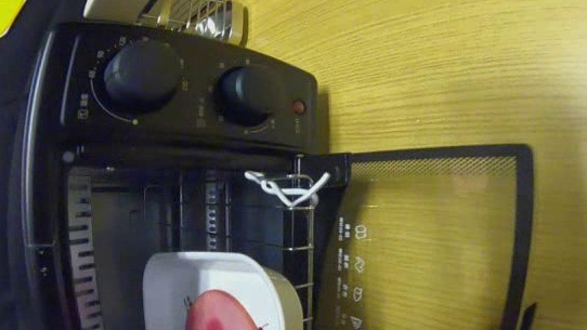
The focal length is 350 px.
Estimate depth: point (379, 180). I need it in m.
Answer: 0.212 meters
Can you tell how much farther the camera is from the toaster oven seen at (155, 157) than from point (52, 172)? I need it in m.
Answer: 0.029 meters
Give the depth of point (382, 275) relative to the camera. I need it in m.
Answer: 0.198 meters
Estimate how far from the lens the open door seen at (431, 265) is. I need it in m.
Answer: 0.179 meters
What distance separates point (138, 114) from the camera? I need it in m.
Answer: 0.141 meters
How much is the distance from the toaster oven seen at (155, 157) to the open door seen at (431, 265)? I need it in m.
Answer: 0.159 meters
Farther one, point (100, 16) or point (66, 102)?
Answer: point (100, 16)
